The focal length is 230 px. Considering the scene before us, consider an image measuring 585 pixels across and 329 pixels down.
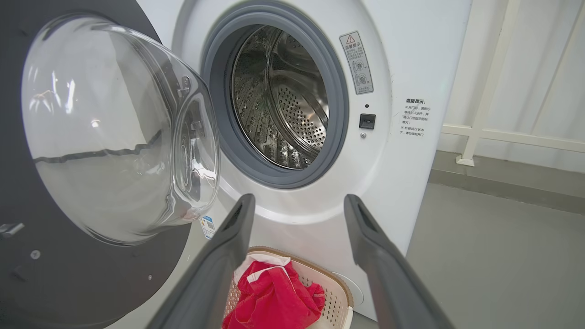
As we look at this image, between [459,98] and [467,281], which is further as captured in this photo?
[459,98]

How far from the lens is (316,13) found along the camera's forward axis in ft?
1.004

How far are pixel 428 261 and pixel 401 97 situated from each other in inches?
23.20

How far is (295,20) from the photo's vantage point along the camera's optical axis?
0.323 m

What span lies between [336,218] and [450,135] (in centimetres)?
101.3

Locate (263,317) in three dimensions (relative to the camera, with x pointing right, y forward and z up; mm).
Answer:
(-52, 421, -255)

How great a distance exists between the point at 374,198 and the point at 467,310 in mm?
449

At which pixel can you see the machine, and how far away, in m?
[411,68], 0.265 m

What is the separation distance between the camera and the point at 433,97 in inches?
10.49

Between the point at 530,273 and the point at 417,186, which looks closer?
the point at 417,186

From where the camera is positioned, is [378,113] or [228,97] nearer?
[378,113]

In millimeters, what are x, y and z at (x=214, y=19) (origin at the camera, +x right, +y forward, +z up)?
(-140, 396, 298)

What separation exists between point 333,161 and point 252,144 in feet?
0.885

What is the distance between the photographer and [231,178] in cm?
56.6

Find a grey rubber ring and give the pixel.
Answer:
[338,119]

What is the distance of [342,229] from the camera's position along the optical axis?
1.408 ft

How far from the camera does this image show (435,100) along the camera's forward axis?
10.49 inches

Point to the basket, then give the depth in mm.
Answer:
[336, 292], 482 mm

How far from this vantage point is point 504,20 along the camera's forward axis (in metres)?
0.773

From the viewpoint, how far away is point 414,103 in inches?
10.96
